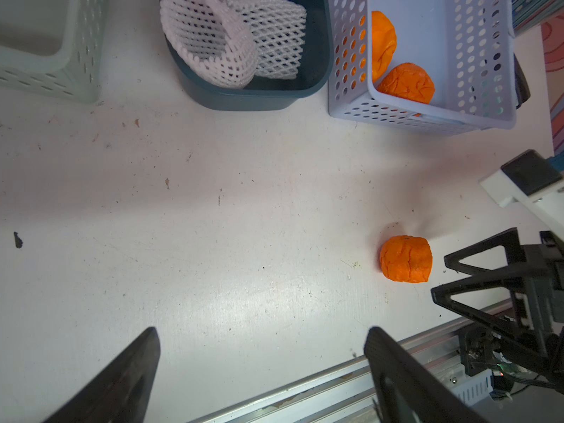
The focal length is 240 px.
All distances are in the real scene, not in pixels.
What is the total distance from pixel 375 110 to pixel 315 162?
0.297ft

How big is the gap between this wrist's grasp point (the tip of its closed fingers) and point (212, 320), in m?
0.180

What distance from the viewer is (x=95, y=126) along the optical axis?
0.211 metres

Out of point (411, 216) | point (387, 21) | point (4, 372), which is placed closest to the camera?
point (4, 372)

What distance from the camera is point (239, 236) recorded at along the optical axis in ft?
0.871

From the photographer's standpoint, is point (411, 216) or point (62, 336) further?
point (411, 216)

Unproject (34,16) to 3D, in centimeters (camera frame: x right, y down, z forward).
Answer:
(-22.4, -16.5, 19.1)

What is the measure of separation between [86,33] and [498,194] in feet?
1.269

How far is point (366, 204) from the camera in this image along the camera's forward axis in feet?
1.123

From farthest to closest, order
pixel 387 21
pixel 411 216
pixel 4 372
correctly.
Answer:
pixel 411 216, pixel 387 21, pixel 4 372

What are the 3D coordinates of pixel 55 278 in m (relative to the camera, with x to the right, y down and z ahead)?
(-0.203, 0.056, 0.195)

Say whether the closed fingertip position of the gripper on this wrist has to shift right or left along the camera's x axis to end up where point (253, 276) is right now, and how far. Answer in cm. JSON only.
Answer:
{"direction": "left", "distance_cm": 2.5}

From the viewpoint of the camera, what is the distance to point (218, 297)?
255 mm

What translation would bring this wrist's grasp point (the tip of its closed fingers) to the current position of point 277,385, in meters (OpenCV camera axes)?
(0.002, 0.143, 0.185)

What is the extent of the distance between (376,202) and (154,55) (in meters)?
0.323

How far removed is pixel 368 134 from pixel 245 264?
244 millimetres

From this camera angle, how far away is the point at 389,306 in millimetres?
355

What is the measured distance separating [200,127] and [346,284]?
259 mm

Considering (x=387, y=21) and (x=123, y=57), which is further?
(x=387, y=21)

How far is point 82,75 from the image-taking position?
17.0cm

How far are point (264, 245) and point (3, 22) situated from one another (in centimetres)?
30.8

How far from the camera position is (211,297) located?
25.1 centimetres

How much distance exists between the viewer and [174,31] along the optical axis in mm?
159

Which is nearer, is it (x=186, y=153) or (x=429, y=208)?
(x=186, y=153)

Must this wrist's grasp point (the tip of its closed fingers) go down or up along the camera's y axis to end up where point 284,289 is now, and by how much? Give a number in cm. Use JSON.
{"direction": "down", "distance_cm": 3.9}

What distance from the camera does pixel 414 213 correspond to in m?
0.379

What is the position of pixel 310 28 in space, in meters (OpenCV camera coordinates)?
(0.030, -0.189, 0.261)
